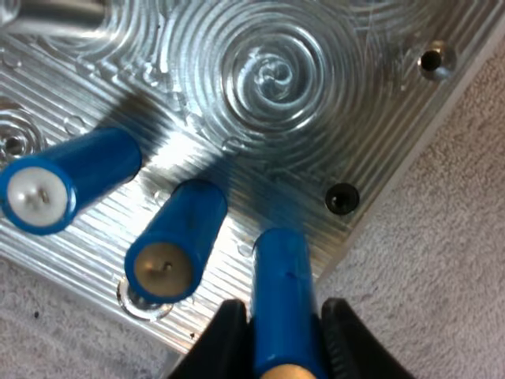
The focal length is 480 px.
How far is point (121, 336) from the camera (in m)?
0.236
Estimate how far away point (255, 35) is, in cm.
13.7
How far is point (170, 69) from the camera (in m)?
0.141
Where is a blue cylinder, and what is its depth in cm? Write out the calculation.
Location: (283, 276)
Endpoints: (252, 303), (312, 303)
Size in the image = 312 - 252 = 60 px
True size ≈ 1.4 cm
Depth = focal length × true size / size in the image = 480 × 1.4 / 60 = 11.2 cm
